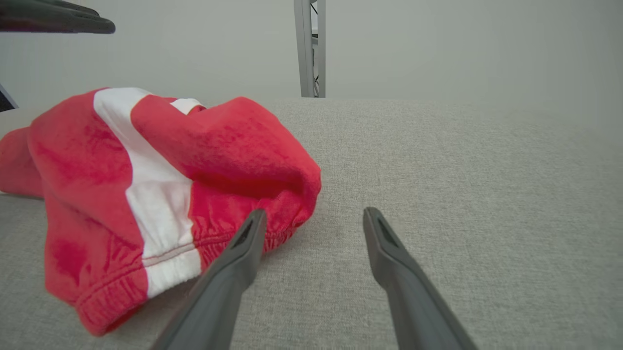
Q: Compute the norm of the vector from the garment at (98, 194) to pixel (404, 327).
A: 15.6 cm.
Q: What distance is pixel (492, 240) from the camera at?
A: 15.3 cm.
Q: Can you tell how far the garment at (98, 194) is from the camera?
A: 12.6 cm.
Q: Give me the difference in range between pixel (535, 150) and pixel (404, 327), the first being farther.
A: 16.7 cm.
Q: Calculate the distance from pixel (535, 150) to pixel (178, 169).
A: 31.8 cm.
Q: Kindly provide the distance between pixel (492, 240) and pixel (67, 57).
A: 101.5 cm.
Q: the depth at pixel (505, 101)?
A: 57.8 cm.
